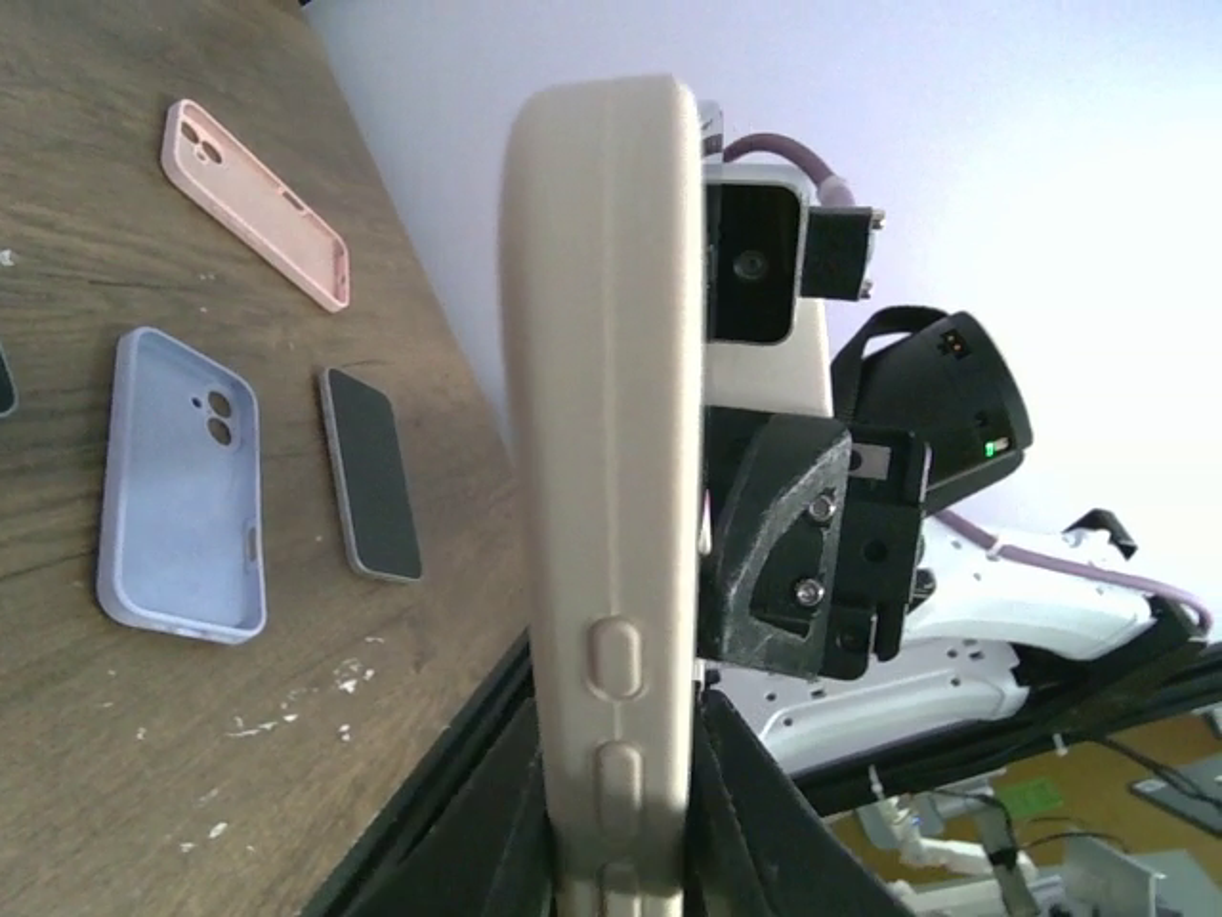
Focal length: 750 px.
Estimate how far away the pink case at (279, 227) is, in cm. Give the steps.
Real size ≈ 15.6 cm
Endpoints: (166, 127), (349, 289)
Size in pixels = √((349 - 166)² + (289 - 127)²) = 244 px
Depth = focal length · real size / size in pixels = 750 · 15.6 / 244 = 48.0 cm
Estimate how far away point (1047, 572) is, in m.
0.38
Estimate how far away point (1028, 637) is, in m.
0.40
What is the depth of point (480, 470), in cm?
68.9
